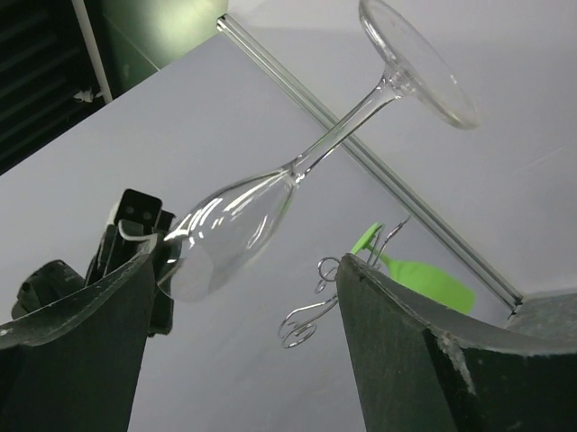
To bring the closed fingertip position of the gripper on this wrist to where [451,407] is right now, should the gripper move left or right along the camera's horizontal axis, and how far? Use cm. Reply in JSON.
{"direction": "right", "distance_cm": 4.4}

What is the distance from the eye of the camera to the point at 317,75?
34.93 inches

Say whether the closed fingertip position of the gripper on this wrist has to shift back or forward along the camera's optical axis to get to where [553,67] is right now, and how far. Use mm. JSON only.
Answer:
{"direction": "forward", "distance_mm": 410}

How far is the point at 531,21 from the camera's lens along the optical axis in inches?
21.26

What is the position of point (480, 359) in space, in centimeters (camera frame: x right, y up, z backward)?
(2.8, -2.1, -6.0)

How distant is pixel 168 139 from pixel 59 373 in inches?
32.69

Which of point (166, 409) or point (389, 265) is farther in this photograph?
point (166, 409)

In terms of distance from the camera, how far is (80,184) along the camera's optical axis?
77.0cm

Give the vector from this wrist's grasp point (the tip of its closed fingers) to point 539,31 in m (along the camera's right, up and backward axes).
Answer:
(0.343, 0.258, -0.394)

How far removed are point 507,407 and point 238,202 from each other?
18.7cm

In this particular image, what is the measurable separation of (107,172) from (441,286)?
2.176ft

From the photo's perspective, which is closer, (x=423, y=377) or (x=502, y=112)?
(x=423, y=377)

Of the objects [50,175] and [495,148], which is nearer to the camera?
[495,148]

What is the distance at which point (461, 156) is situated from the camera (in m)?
0.761

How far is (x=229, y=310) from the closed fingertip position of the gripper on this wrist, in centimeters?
64.7

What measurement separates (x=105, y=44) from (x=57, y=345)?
2.428 meters

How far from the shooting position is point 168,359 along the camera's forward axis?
2.331 ft

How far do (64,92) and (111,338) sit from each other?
263.7cm

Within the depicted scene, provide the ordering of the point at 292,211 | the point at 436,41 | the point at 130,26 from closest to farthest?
the point at 436,41
the point at 292,211
the point at 130,26

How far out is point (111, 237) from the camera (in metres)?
0.333

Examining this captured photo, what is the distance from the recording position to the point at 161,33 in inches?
65.84

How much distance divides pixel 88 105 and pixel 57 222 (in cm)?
208.3

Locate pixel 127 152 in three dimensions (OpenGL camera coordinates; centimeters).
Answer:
(-34.9, 13.8, -81.3)

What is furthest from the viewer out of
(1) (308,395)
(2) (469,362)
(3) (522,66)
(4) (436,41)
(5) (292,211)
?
(5) (292,211)

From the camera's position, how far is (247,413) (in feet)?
2.350

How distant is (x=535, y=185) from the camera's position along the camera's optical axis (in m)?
0.693

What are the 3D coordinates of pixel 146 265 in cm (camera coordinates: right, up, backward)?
(-4.9, -1.7, -13.0)
